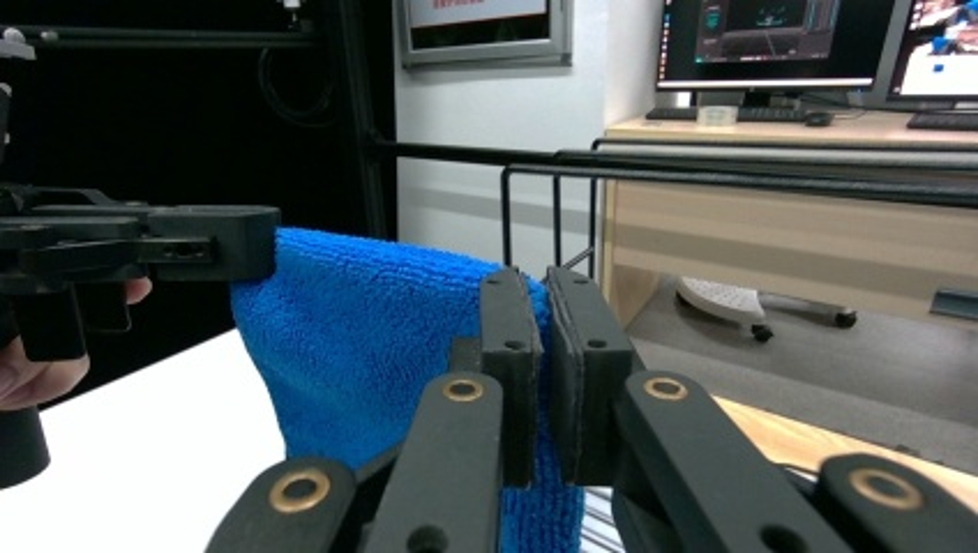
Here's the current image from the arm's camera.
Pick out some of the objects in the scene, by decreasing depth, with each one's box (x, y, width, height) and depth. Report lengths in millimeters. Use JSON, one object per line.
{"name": "office chair", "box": [676, 276, 182, 67], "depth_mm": 1801}
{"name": "computer monitor", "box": [655, 0, 240, 94], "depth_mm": 1501}
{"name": "black keyboard", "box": [646, 106, 159, 16], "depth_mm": 1461}
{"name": "wooden desk", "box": [602, 113, 376, 216], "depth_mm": 1177}

